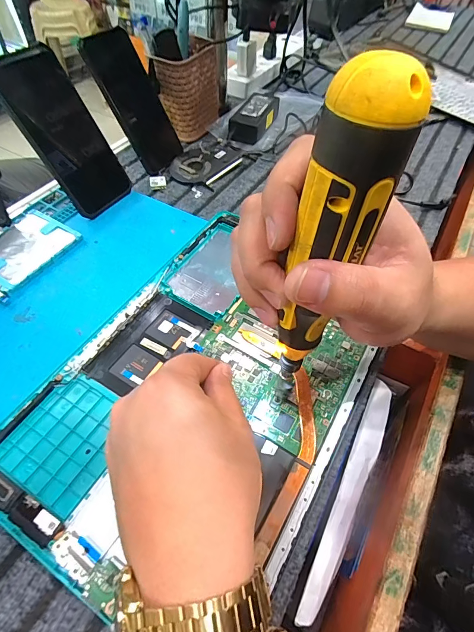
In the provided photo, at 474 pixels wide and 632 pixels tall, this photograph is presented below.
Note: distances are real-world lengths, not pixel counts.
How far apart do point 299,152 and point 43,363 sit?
0.275 m

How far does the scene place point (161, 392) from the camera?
0.602 ft

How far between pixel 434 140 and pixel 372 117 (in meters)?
0.580

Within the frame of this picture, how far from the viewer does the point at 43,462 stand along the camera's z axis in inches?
10.09

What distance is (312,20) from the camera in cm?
85.7

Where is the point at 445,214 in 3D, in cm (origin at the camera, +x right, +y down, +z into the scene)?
(26.7, -13.0, 44.6)

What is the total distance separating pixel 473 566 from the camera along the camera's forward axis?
0.747 feet

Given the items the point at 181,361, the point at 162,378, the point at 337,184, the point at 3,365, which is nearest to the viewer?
the point at 337,184

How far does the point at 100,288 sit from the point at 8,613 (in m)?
0.257

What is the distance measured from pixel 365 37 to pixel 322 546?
3.479 ft

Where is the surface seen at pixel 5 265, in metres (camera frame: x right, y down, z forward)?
(-0.242, -0.053, 0.364)

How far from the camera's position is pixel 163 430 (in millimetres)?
172

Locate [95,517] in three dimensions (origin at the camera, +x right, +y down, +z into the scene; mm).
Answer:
(-96, 136, 236)

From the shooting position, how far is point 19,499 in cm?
23.8

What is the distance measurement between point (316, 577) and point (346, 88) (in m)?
0.320

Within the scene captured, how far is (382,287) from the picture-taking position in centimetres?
15.3

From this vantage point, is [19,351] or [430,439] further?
[19,351]

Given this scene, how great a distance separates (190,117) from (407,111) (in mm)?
481

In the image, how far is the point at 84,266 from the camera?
0.378m

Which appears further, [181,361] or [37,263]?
[37,263]

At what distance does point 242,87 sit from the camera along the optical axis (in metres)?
0.617

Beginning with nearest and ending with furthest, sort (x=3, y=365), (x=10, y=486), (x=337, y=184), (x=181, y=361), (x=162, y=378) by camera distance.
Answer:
(x=337, y=184)
(x=162, y=378)
(x=181, y=361)
(x=10, y=486)
(x=3, y=365)

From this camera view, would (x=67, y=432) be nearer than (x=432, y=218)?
Yes
